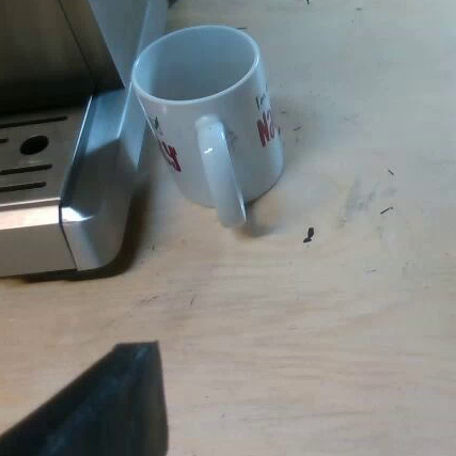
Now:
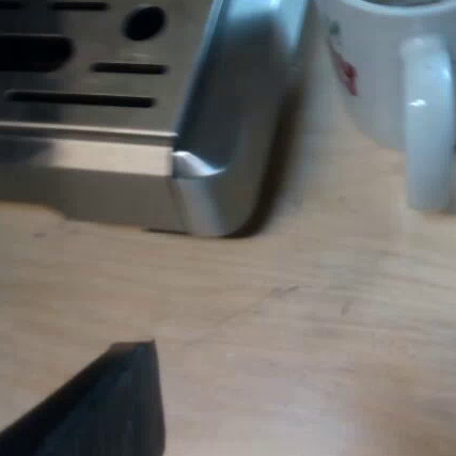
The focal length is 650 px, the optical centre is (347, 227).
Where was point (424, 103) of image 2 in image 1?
[211, 149]
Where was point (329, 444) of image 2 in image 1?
[187, 379]
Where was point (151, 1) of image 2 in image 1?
[37, 133]
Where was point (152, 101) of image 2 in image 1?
[42, 184]
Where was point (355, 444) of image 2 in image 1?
[204, 375]
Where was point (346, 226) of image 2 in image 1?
[187, 256]
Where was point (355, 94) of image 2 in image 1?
[179, 170]
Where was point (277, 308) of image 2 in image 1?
[143, 311]
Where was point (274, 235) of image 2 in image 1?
[137, 270]
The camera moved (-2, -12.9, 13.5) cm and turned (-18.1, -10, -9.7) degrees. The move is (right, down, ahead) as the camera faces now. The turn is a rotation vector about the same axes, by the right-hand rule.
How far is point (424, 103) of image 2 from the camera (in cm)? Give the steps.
Same point in image 1: (211, 149)
Lens distortion: small
Corrected for the turn = (211, 149) rotated by (18.1, 10, 9.7) degrees = (354, -85)
Disparity in y = -85 − 103 = -188 px
Pixels from centre = -85 − 227 = -312 px
Depth = (focal length × move down − pixels from centre × move ahead) / disparity = (650 × (-12.9) − (-312) × 13.5) / (-188) = (-8385 − (-4212)) / (-188) = -4173 / (-188) = 22.2 cm
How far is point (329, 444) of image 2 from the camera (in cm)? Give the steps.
Same point in image 1: (187, 379)
Lens distortion: small
Corrected for the turn = (187, 379) rotated by (18.1, 10, 9.7) degrees = (301, 152)
Disparity in y = 152 − 444 = -292 px
Pixels from centre = 152 − 227 = -75 px
Depth = (focal length × move down − pixels from centre × move ahead) / disparity = (650 × (-12.9) − (-75) × 13.5) / (-292) = (-8385 − (-1012.5)) / (-292) = -7372.5 / (-292) = 25.2 cm
